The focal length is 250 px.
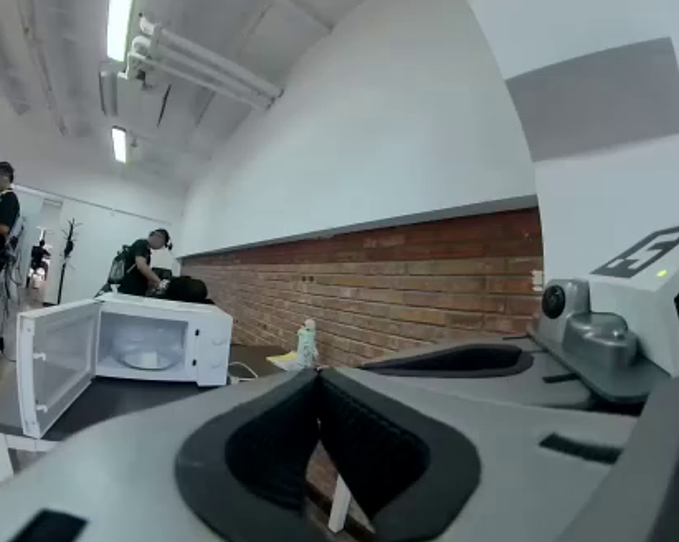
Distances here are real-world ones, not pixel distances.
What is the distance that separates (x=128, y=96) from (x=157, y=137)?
4.985ft

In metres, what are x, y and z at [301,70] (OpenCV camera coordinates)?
(-0.279, -1.640, 1.655)

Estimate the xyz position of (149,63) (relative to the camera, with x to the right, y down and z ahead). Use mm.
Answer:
(-1517, -1673, 1278)

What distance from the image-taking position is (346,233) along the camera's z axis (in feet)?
4.10

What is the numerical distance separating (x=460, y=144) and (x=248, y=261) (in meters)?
1.80

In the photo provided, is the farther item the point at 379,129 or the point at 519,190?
the point at 379,129

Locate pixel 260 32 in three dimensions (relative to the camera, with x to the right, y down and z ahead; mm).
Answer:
(-612, -1969, 1464)

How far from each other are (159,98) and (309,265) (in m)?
2.39

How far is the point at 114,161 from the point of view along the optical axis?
3521 mm

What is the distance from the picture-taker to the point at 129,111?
191.6 centimetres

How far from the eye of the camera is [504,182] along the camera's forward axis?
24.52 inches

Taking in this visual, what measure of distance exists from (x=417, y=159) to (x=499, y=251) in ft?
1.40

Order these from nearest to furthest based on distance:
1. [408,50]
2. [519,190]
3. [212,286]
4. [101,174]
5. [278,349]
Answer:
[519,190]
[408,50]
[278,349]
[212,286]
[101,174]

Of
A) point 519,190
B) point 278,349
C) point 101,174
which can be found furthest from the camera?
point 101,174

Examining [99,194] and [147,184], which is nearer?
[99,194]

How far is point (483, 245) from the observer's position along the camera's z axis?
78.0 centimetres

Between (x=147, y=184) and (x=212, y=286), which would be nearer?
(x=212, y=286)

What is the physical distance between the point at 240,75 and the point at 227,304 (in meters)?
2.09

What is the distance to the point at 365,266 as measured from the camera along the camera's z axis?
1130 mm

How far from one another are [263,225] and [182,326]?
99.9 centimetres

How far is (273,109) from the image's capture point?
1906mm

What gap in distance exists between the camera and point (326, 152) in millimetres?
1243

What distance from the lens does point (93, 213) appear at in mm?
3341
